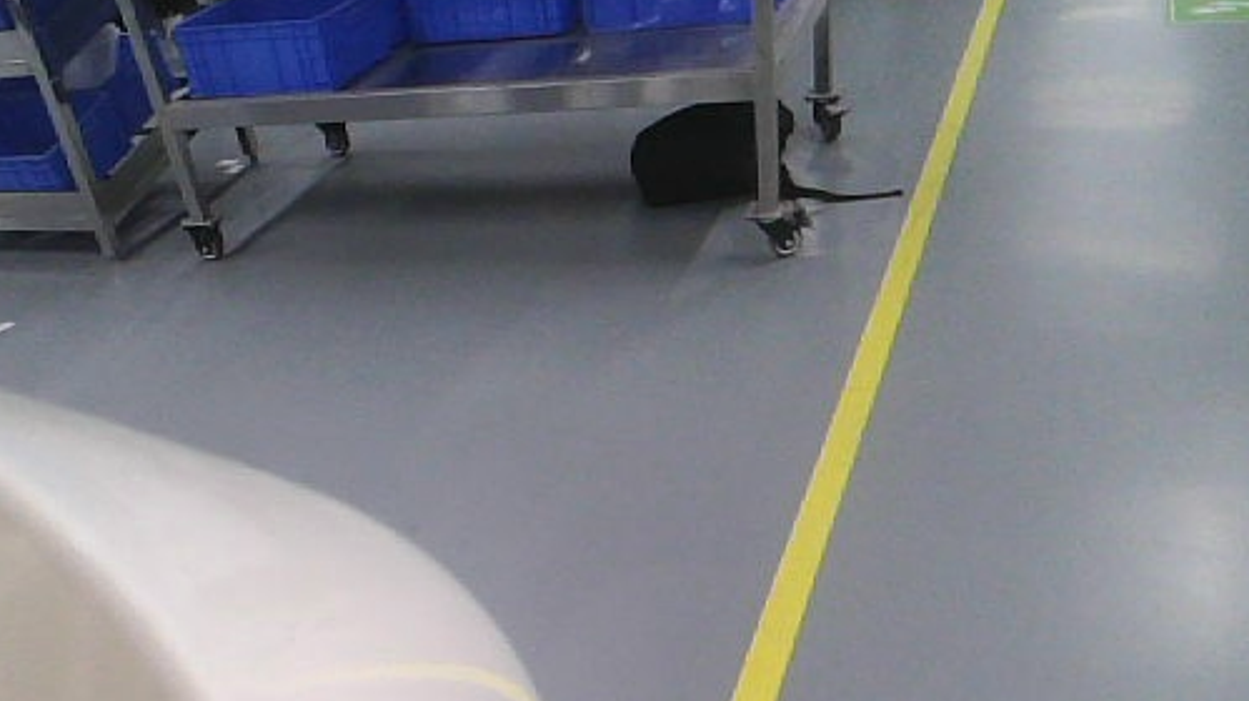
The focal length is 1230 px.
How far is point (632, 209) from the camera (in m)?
2.805
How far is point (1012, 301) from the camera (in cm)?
219.9
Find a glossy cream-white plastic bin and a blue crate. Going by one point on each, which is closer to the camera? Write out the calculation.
Glossy cream-white plastic bin: pixel (53, 674), depth ≈ 15.2 cm
Blue crate: pixel (271, 41), depth ≈ 268.4 cm
Comparison: 15.2 < 268.4
Closer: glossy cream-white plastic bin
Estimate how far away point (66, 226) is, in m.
3.062
